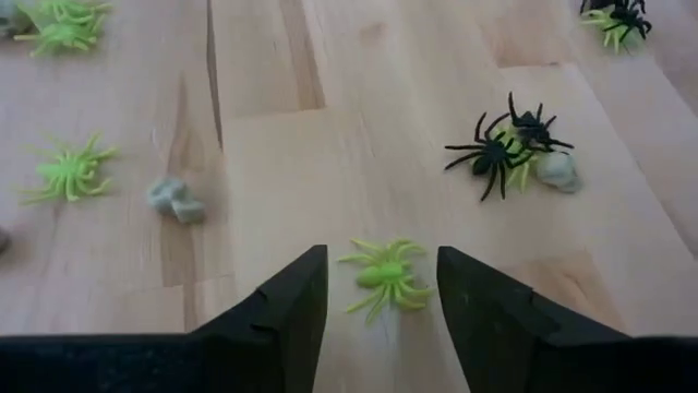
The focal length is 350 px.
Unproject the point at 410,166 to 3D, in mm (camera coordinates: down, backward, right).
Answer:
(-13, -142, 24)

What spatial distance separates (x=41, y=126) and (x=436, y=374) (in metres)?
0.17

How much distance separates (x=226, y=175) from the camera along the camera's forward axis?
0.435ft

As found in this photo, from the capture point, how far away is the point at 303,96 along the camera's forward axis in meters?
0.15

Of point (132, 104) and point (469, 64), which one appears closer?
point (132, 104)

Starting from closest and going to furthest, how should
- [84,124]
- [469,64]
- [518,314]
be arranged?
[518,314], [84,124], [469,64]

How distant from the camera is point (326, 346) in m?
0.11

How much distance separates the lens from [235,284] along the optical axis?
4.60 inches

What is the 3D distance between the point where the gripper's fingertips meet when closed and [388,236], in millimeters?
21

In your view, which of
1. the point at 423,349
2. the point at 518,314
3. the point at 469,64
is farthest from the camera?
the point at 469,64

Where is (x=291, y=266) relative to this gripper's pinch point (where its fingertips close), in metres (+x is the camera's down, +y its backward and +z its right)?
(-0.002, 0.021, -0.025)

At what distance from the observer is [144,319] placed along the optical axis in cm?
10.9

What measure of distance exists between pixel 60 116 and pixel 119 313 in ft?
0.27

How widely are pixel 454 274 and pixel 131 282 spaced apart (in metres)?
0.10

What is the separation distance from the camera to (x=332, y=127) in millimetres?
146

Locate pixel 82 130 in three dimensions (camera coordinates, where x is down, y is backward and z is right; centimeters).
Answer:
(-2.6, -13.4, -10.3)

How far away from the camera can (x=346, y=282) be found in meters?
0.12

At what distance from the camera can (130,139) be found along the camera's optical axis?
0.441ft

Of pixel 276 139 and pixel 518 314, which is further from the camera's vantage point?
pixel 276 139

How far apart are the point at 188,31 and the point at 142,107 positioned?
0.147 feet

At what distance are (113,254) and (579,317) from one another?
132 millimetres

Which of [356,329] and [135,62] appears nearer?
[356,329]

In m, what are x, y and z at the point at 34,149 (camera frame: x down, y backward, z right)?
(-0.019, -0.129, -0.117)

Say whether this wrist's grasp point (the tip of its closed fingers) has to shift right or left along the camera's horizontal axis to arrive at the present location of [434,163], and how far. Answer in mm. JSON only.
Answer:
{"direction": "right", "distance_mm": 24}

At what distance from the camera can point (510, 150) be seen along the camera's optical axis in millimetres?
144

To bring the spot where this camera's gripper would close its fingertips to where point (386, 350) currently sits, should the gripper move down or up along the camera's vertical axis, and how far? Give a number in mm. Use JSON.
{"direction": "down", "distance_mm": 30}

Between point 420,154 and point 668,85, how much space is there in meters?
0.14
